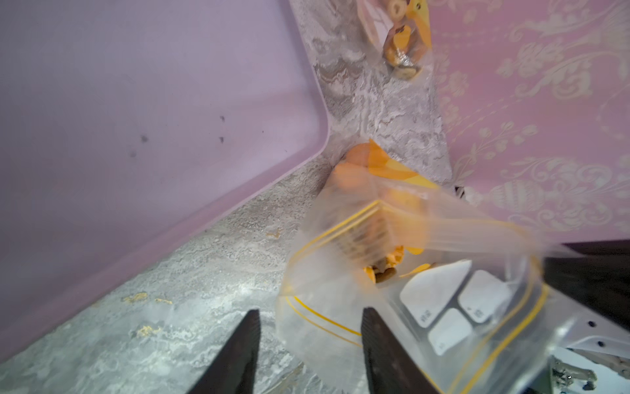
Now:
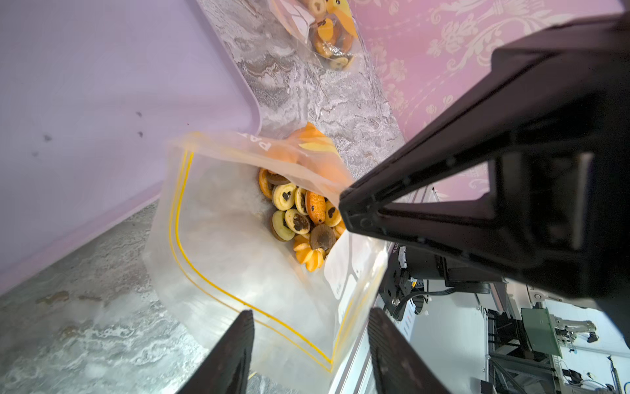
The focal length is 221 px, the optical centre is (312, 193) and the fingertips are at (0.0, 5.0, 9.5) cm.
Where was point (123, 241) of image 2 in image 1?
[195, 247]
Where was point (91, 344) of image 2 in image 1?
[161, 344]
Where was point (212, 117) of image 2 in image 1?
[284, 126]
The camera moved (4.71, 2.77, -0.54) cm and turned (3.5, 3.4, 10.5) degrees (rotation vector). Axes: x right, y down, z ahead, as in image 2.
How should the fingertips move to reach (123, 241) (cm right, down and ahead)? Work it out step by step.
Match in image 1: (195, 247)
Lens distortion: small
With the camera's turn undone = (195, 247) rotated by (-3.5, -3.4, -10.5) degrees = (189, 286)
Disparity in x = 189 - 123 = 66 px
Pixels from centre = 189 - 312 = -123 px
Depth = (focal length × move right - pixels from centre × move ahead) / disparity = (221 × 4.71 - (-123) × (-0.54)) / 66 = (1040.91 - 66.42) / 66 = 974.49 / 66 = 14.8 cm
Right of the camera ≈ -12.7 cm
Down from the camera ≈ 3.0 cm
Offset = (right, down, depth) - fingertips = (-12.7, 3.0, 14.8) - (0.0, 5.0, 9.5) = (-12.7, -2.0, 5.3) cm
Between the fingers? no
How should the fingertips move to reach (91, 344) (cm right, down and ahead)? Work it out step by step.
Match in image 1: (161, 344)
Lens distortion: small
With the camera's turn undone = (161, 344) rotated by (-3.5, -3.4, -10.5) degrees = (167, 401)
Disparity in x = 167 - 91 = 76 px
Pixels from centre = 167 - 312 = -145 px
Depth = (focal length × move right - pixels from centre × move ahead) / disparity = (221 × 4.71 - (-145) × (-0.54)) / 76 = (1040.91 - 78.3) / 76 = 962.61 / 76 = 12.7 cm
Right of the camera ≈ -12.7 cm
Down from the camera ≈ 8.1 cm
Offset = (right, down, depth) - fingertips = (-12.7, 8.1, 12.7) - (0.0, 5.0, 9.5) = (-12.7, 3.1, 3.2) cm
Between the fingers? no
